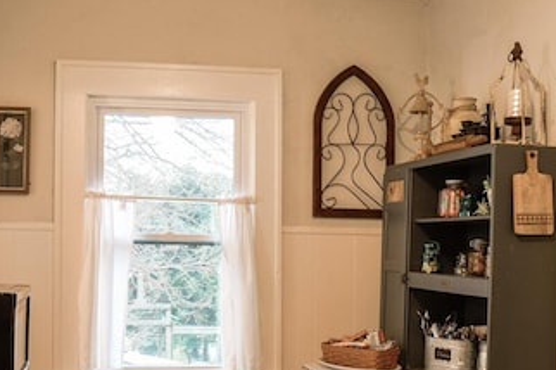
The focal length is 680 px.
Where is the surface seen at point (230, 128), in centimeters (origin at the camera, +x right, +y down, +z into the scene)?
(-25, -28, 350)

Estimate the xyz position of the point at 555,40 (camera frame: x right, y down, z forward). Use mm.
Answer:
(1048, -541, 2778)

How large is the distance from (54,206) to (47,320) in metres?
0.55

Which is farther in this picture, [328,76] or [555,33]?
[328,76]

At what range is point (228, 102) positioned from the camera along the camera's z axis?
11.3 ft

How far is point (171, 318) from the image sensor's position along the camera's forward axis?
132 inches

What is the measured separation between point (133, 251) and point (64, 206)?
408 mm

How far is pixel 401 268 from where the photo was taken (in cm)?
324

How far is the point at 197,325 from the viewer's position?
3373mm

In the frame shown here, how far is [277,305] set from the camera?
336cm

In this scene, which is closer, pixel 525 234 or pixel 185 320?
pixel 525 234

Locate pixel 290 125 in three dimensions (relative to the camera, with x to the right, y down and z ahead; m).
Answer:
(0.06, -0.30, 3.51)

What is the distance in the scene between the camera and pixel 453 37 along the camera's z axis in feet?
11.5

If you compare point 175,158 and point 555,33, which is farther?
point 175,158

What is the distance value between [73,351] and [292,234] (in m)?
1.23

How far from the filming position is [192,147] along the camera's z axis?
11.3 feet

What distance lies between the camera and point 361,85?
3.63 metres

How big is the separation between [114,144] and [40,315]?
918 mm

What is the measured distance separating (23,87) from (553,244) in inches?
95.6

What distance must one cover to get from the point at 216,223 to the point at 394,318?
3.24 feet

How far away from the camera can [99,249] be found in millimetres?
3165
